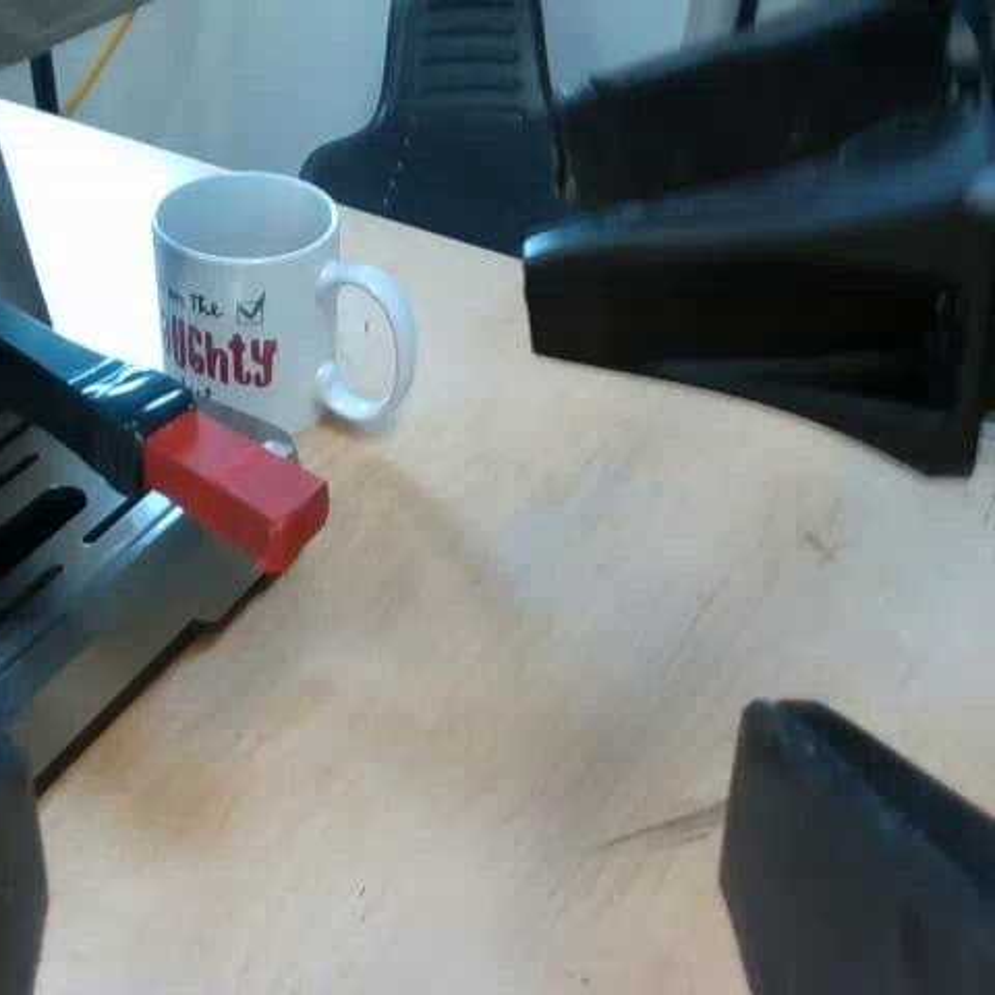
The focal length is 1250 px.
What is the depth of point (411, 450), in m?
0.571
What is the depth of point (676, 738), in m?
0.449
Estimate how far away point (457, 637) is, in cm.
48.4
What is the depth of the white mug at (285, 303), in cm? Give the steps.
Actual size ≈ 11.4 cm
Edges: (274, 175), (296, 429)
Size in pixels = √((296 − 274)² + (429 − 175)²) = 255 px
Depth = focal length × actual size ÷ size in pixels = 1250 × 11.4 ÷ 255 = 55.9 cm
